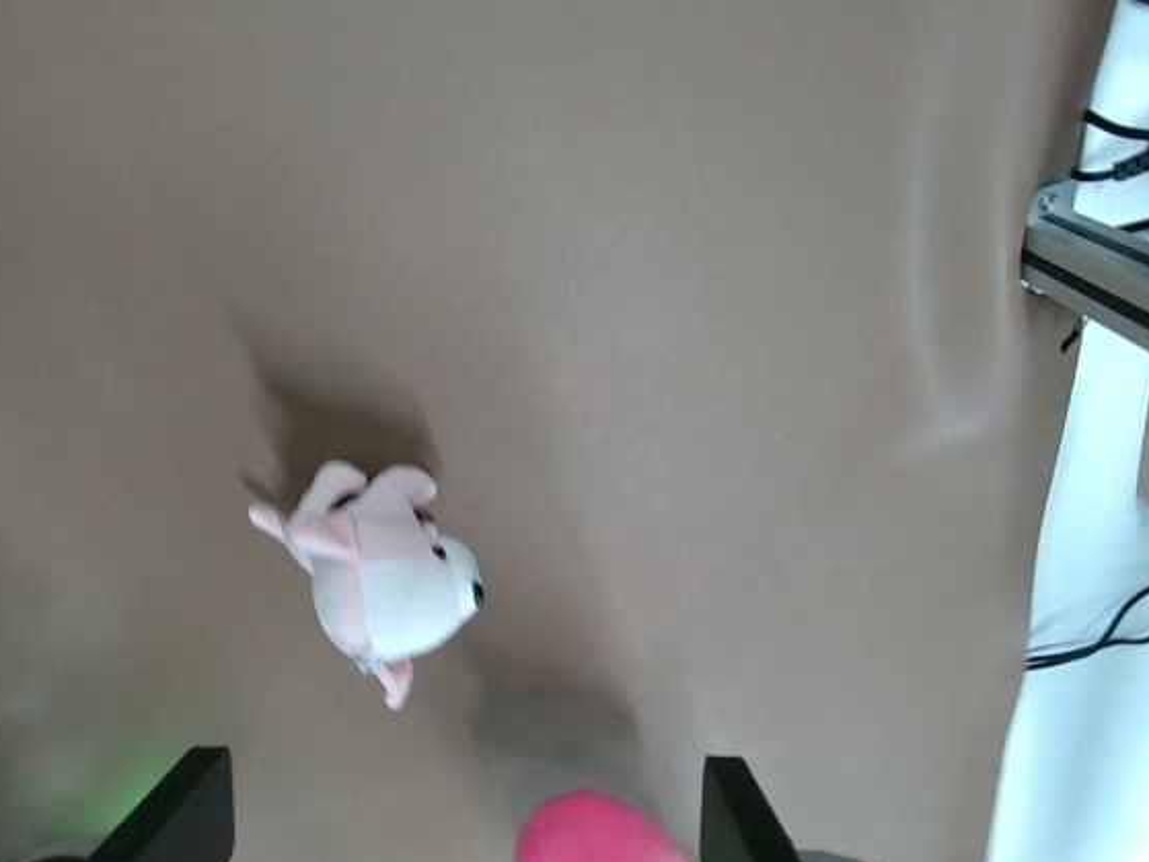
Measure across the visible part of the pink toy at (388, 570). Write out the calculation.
Physical size ≈ 16.0 cm
Opposite edges: (321, 469), (439, 645)
Apparent size = sqrt((439 - 321)^2 + (645 - 469)^2) = 212 px
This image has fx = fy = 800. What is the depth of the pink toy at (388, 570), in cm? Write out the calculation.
Depth = focal length * physical size / apparent size = 800 * 16.0 / 212 = 60.4 cm
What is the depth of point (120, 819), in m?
0.871
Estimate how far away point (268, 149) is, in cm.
48.5
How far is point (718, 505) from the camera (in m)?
0.666
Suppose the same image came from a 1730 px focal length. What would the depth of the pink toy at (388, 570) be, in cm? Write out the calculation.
Depth = focal length * physical size / apparent size = 1730 * 16.0 / 212 = 130.6 cm
